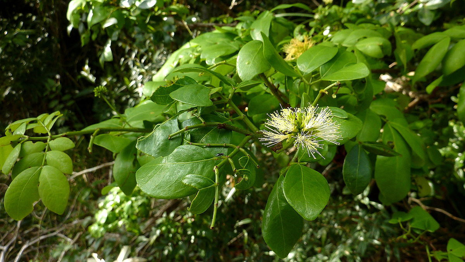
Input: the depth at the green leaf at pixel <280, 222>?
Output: 21.6 centimeters
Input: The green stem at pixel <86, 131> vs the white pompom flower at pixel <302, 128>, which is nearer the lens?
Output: the white pompom flower
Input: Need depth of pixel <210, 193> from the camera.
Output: 19.7 centimeters
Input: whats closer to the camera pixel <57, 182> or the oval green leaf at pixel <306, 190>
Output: the oval green leaf at pixel <306, 190>
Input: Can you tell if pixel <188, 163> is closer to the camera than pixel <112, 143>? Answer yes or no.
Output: yes
